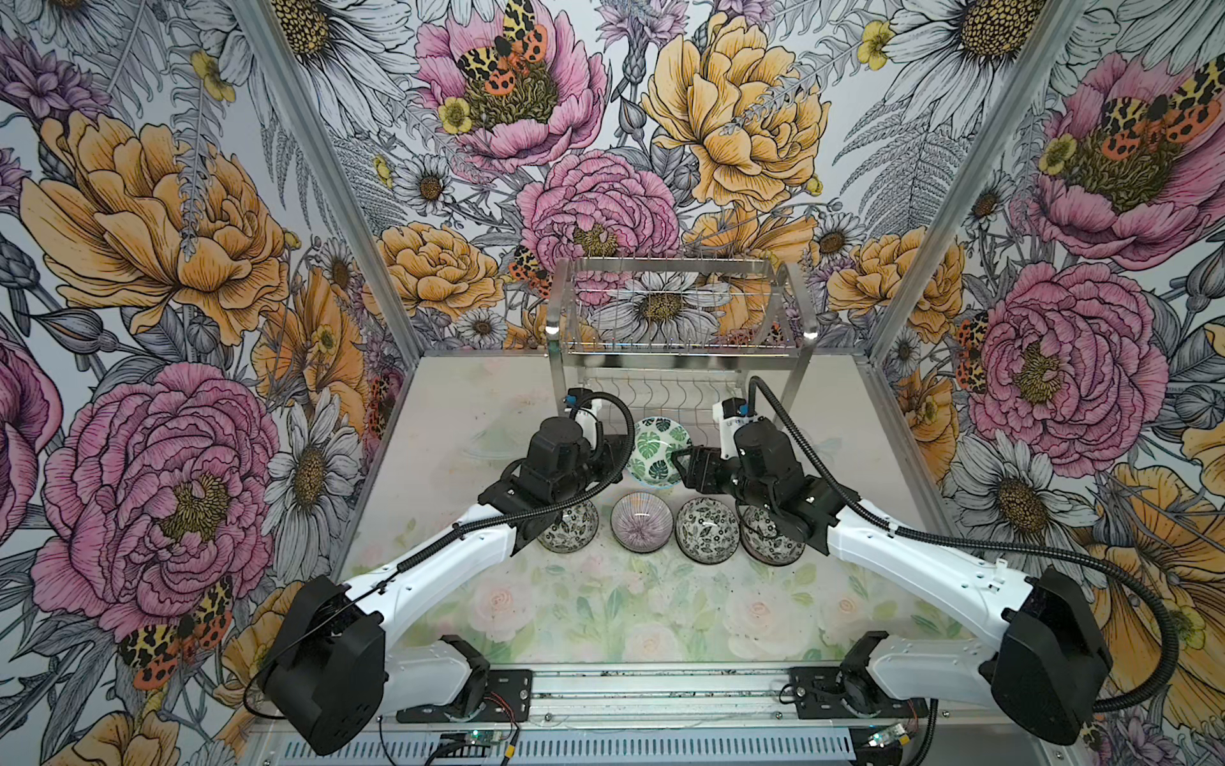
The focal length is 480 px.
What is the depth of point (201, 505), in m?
0.638
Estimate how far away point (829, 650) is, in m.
0.806
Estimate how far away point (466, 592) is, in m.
0.852
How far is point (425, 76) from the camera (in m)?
0.796
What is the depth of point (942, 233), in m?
0.995
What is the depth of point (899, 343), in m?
1.197
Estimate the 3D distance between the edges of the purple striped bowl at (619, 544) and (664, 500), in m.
0.113
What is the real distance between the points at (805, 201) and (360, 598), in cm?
98.7
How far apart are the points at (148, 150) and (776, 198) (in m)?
0.953
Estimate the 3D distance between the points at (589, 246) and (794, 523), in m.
0.711
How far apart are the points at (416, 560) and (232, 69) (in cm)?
74.7
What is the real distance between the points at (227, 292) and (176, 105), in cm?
22.8
